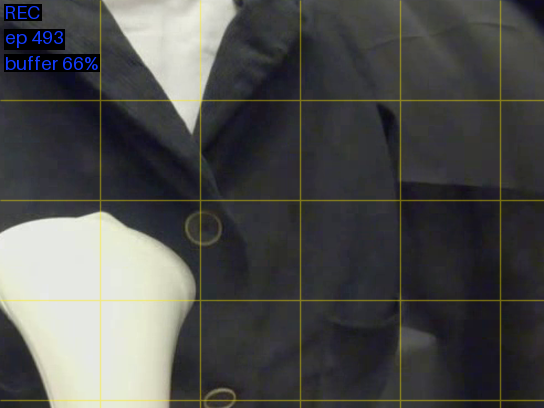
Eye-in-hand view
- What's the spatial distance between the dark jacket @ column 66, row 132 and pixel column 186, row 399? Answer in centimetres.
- about 18.7 cm
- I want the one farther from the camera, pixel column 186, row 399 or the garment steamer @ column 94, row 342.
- pixel column 186, row 399
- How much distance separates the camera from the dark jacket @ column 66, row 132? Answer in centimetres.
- about 16.8 cm
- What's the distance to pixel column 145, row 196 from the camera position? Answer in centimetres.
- about 18.2 cm
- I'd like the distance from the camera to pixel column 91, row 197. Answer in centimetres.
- about 17.0 cm
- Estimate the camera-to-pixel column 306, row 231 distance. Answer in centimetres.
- about 23.7 cm
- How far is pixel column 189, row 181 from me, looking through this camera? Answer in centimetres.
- about 18.6 cm
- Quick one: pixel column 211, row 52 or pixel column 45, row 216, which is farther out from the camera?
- pixel column 211, row 52
